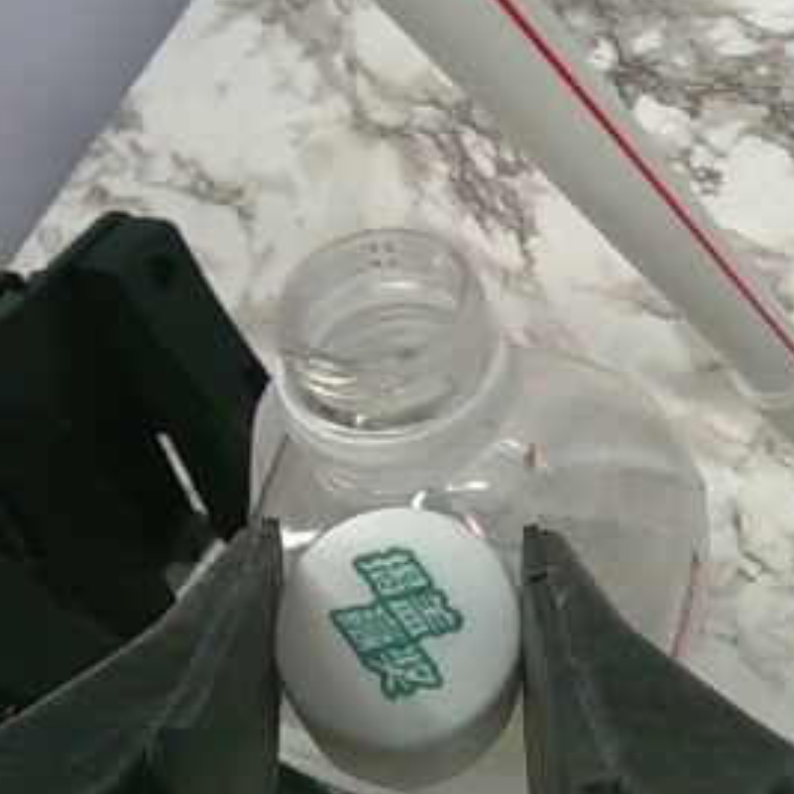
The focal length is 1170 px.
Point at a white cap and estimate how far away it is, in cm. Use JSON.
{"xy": [397, 640], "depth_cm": 12.4}
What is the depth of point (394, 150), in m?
0.609
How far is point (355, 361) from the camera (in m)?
0.160
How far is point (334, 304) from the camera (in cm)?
16.5
